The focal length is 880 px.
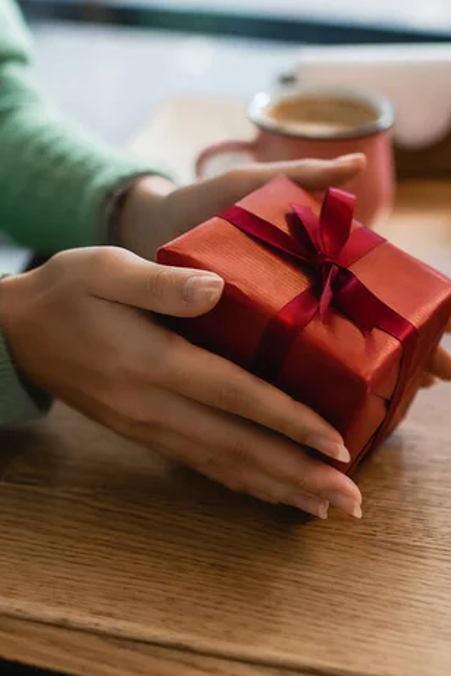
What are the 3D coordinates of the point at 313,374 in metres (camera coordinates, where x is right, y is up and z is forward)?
(0.05, -0.02, 0.45)

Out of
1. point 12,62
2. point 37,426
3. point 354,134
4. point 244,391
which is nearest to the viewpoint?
point 244,391

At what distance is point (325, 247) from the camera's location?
489 mm

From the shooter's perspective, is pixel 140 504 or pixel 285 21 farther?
pixel 285 21

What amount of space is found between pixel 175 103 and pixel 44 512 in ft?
2.22

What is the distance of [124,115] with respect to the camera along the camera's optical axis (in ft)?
4.43

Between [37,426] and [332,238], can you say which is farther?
[37,426]

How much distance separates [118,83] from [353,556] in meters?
1.09

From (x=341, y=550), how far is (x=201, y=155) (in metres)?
0.41

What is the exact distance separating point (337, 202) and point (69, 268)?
16 centimetres

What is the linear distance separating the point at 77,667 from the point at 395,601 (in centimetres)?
17

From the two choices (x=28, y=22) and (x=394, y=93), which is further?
(x=28, y=22)

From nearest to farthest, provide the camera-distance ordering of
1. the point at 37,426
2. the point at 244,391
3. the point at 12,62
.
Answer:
the point at 244,391
the point at 37,426
the point at 12,62

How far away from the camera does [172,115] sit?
1.04m

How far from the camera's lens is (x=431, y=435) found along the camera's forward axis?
570 millimetres

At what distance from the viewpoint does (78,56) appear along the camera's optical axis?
1.46 metres

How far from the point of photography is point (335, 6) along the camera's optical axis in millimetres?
1288

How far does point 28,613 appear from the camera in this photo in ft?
1.48

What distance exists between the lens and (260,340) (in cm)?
45

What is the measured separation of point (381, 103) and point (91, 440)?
0.40 metres

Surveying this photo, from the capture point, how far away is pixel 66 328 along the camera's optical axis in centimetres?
52

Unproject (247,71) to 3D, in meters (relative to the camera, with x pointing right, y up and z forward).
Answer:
(0.03, 0.40, 1.34)

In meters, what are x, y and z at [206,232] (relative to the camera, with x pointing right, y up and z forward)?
(-0.01, 0.06, 0.48)
